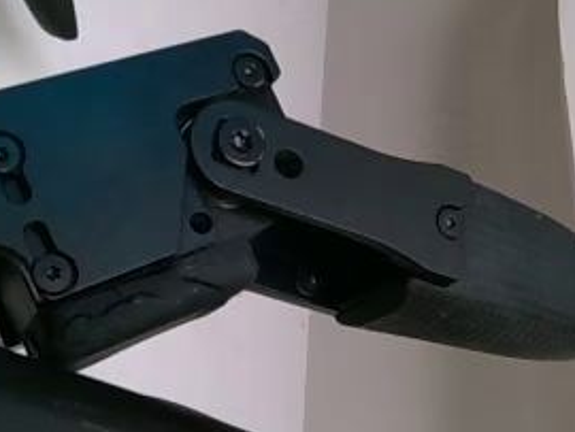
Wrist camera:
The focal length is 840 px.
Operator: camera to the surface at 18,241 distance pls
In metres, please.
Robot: Approx. 0.079 m
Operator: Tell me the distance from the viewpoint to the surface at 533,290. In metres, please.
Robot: Approx. 0.104 m
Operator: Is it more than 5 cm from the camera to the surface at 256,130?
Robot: Yes
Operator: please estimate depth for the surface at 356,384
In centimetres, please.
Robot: Approx. 81.0 cm
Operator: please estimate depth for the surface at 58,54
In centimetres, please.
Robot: Approx. 42.9 cm
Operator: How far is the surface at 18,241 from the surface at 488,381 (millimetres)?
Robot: Approx. 748 mm
